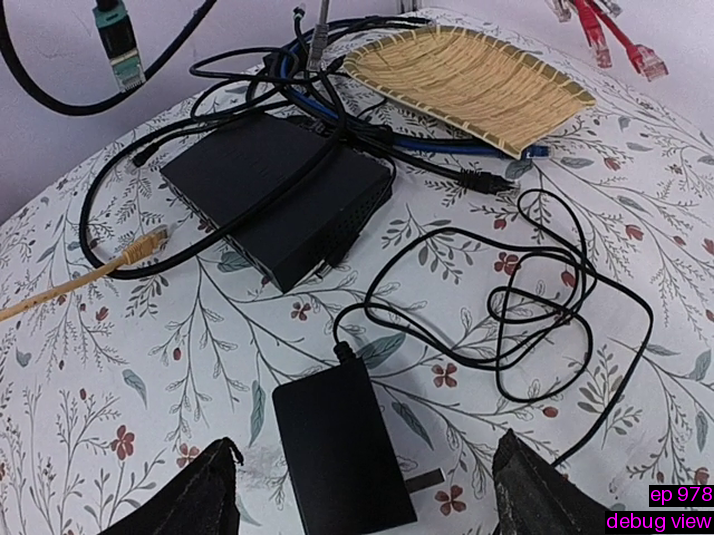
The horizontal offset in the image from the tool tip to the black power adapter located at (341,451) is 8 mm to the left.
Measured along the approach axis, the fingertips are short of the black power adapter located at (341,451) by 31 mm.
